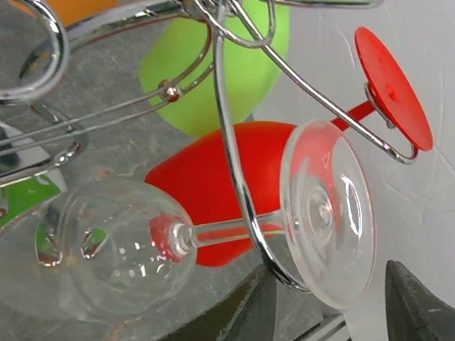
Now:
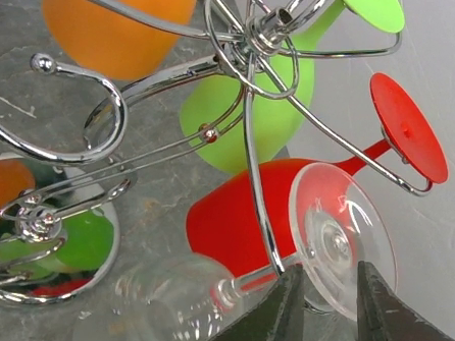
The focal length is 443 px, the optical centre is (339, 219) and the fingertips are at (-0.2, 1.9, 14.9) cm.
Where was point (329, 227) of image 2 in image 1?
[316, 193]
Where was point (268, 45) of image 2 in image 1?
out of view
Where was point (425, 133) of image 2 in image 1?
[410, 97]
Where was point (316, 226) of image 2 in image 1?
[304, 191]
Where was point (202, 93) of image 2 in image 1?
[162, 48]
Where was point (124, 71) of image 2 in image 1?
[70, 10]
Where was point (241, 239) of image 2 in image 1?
[211, 205]
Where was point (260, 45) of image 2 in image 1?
out of view
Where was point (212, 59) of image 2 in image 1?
out of view
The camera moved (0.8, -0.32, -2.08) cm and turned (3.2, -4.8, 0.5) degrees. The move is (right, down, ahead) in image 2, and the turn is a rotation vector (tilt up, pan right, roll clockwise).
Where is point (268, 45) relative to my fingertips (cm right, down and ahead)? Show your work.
In image 1: out of view, so can't triangulate
Depth by eye ≈ 19.6 cm
Right of the camera = (x − centre x) × depth / focal length = (268 − 339) × 19.6 / 443 = -3.1 cm
Down from the camera = (y − centre y) × depth / focal length = (45 − 219) × 19.6 / 443 = -7.7 cm
From the fingertips = (right, down, depth) − fingertips = (-3.1, -7.7, 19.6) − (-0.2, 1.9, 14.9) = (-2.9, -9.6, 4.7) cm
Between the fingers? no
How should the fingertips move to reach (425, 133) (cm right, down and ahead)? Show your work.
In image 1: (410, 97)
Lens distortion: small
Without the rotation = (410, 97) rotated by (-3.2, 4.8, -0.5) degrees = (446, 121)
Parallax in x = 446 − 425 = 21 px
Pixels from centre = 446 − 339 = 107 px
Depth = (focal length × move right − pixels from centre × move ahead) / parallax = (443 × 0.8 − 107 × (-2.08)) / 21 = (354.4 − (-222.56)) / 21 = 576.96 / 21 = 27.5 cm
Right of the camera = (x − centre x) × depth / focal length = (425 − 339) × 27.5 / 443 = 5.3 cm
Down from the camera = (y − centre y) × depth / focal length = (133 − 219) × 27.5 / 443 = -5.3 cm
From the fingertips = (right, down, depth) − fingertips = (5.3, -5.3, 27.5) − (-0.2, 1.9, 14.9) = (5.5, -7.2, 12.6) cm
Between the fingers? no
